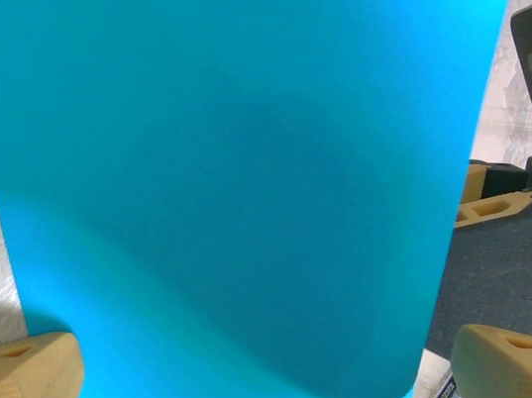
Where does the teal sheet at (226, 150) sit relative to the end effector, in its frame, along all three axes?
0.7 centimeters to the left; 4.7 centimeters up; 0.5 centimeters forward
